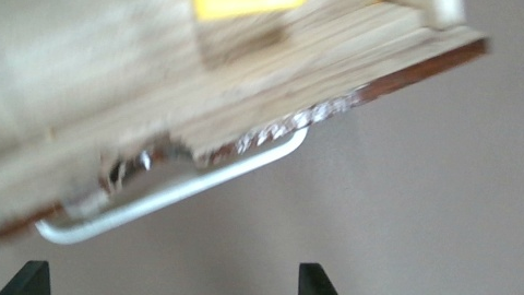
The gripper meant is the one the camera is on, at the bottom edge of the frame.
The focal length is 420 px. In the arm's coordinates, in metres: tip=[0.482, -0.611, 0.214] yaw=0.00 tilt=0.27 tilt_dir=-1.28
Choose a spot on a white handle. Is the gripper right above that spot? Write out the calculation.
White handle: pixel (176, 190)
Where the gripper would land: (170, 179)
Gap right in the image ≈ 0.003 m
Gap up in the image ≈ -0.007 m
Image right, in the arm's axes = (cos(yaw), sin(yaw)) = (cos(0.00), sin(0.00)) = (1.000, 0.000)
Image up, in the arm's axes = (-sin(yaw), cos(yaw)) = (0.000, 1.000)
Move = gap right · image right + gap up · image up = 0.003 · (1.000, 0.000) + (-0.007) · (0.000, 1.000) = (0.003, -0.007) m
New position = tip + move = (0.482, -0.611) + (0.003, -0.007) = (0.485, -0.618) m
Length of the move = √(0.003² + (-0.007)²) = 0.008 m
Lined up (within 0.02 m)? 0.008 < 0.02, so yes
